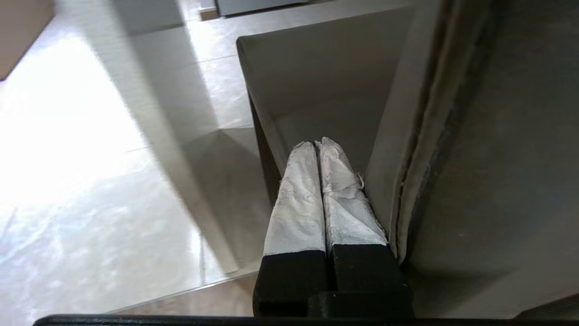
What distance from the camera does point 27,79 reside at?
156.5 cm

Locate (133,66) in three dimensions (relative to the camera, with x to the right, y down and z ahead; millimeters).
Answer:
(-200, -126, 371)

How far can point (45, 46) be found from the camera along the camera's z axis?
181.5 cm

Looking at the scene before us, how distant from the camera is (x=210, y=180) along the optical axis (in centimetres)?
66.8

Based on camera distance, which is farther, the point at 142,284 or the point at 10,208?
the point at 10,208

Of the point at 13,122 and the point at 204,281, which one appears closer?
the point at 204,281

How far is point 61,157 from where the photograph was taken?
1140 mm

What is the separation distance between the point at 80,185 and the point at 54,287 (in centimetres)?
36.8

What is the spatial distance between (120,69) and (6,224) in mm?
1012

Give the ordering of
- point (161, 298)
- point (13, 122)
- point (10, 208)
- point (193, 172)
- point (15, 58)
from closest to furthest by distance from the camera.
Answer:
point (193, 172), point (161, 298), point (10, 208), point (13, 122), point (15, 58)

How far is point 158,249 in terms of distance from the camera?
2.777ft

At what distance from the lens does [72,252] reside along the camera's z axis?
2.821 feet

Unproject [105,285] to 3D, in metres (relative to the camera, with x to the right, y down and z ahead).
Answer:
(-0.503, 0.325, 0.789)

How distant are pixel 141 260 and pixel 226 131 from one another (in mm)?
538

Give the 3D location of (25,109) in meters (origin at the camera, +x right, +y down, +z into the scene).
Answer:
(-1.259, -0.268, 1.379)

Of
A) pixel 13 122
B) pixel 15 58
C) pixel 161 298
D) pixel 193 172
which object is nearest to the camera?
pixel 193 172

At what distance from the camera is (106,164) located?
1.092m

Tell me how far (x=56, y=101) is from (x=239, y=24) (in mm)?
1072

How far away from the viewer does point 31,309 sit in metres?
0.764

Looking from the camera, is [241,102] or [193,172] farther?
[241,102]

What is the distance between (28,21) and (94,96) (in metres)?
1.184

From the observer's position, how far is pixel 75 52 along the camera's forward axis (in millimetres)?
1729

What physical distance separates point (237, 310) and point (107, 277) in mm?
386
